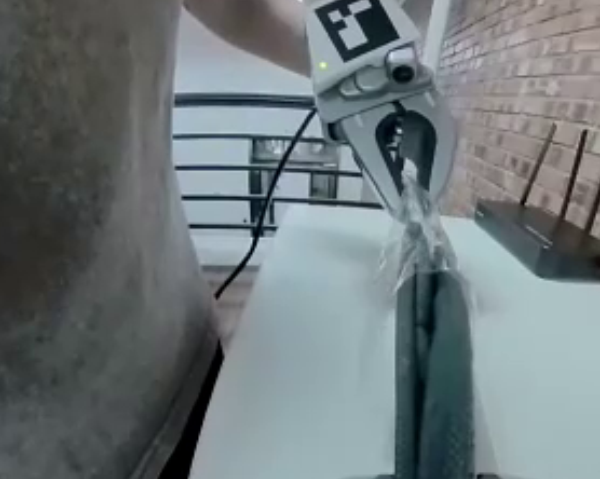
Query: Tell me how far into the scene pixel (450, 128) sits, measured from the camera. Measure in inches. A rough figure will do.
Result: About 10 inches.
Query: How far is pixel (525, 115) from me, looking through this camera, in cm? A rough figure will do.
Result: About 82 centimetres.
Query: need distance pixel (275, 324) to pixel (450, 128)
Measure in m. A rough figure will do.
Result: About 0.23 metres.
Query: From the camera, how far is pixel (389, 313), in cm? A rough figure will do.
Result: About 29 centimetres.
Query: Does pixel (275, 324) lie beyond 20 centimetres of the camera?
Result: Yes.
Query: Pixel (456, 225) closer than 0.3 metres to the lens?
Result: No.
